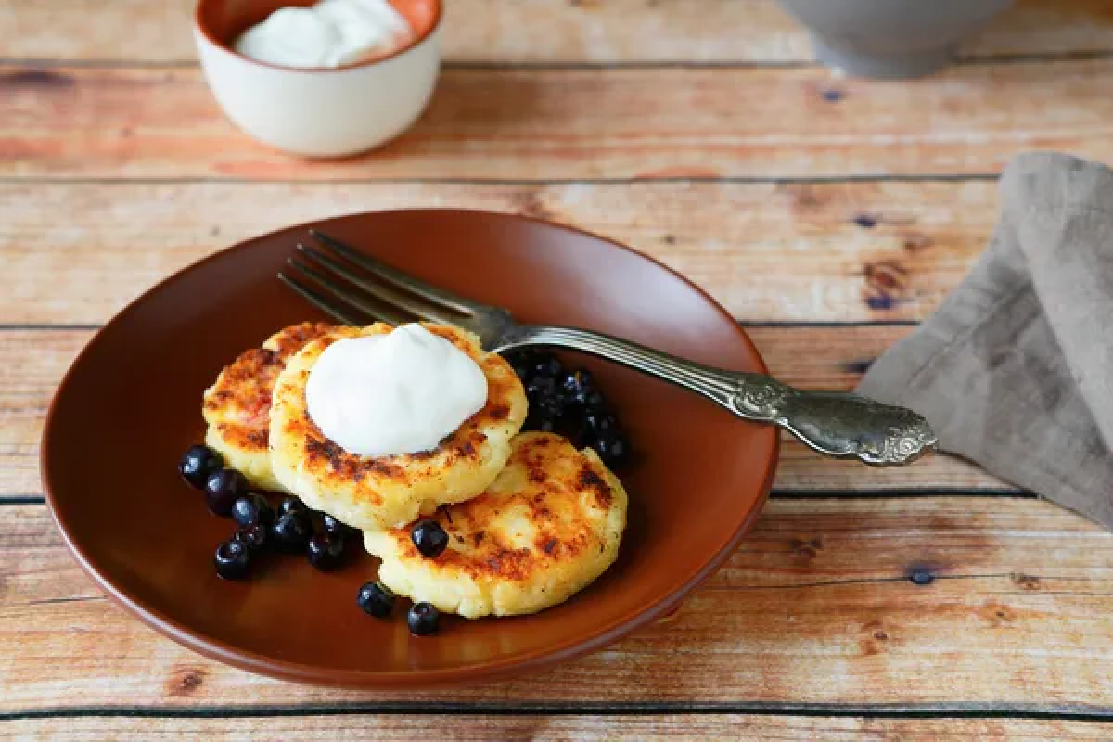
Given the golden browned pancake at pixel (516, 537) and the metal fork at pixel (496, 325), the farther one from the lens is the metal fork.
The straight-line distance between the brown ceramic plate at pixel (321, 611) and the fork handle at pixel (765, 399) is 14.0 centimetres.
In real life, the metal fork at pixel (496, 325) is about 19.7 centimetres long.
The distance between the lens and the fork handle at pixel (765, 399) is 52.0 centimetres.
End to end, the stack of pancakes at pixel (457, 483) spans about 12.0 centimetres.
